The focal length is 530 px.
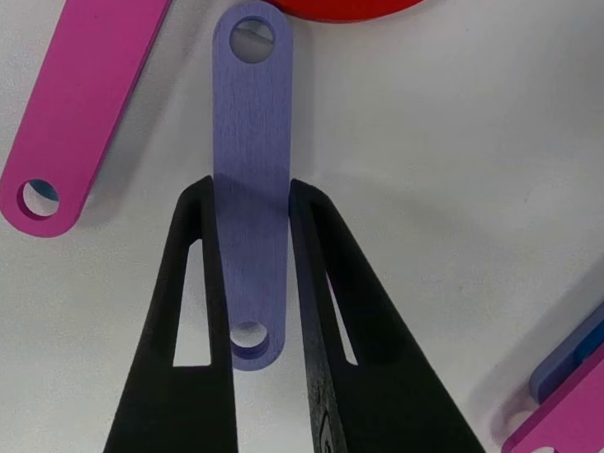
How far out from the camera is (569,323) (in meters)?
0.159

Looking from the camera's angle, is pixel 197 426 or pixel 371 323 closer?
pixel 197 426

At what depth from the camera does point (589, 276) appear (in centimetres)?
15.6

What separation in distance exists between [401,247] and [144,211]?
6.7cm

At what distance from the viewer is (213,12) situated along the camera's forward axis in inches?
4.78

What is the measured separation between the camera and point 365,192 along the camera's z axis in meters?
0.139

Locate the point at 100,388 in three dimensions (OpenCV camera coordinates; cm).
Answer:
(-5.6, 4.5, 14.1)

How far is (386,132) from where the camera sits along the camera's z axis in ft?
0.445

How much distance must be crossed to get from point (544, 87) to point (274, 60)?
0.067 meters

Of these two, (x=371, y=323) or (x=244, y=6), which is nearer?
(x=371, y=323)

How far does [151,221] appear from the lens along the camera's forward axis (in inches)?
5.18

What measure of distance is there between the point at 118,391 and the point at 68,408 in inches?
0.60

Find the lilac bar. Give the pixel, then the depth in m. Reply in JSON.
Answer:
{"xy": [252, 133], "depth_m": 0.120}

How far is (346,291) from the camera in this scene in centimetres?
10.1

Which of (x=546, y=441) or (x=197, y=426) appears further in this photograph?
(x=546, y=441)

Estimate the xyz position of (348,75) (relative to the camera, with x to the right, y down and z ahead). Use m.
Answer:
(0.011, -0.036, 0.131)

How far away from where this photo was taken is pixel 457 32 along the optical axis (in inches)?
5.21

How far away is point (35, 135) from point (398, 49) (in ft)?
0.287
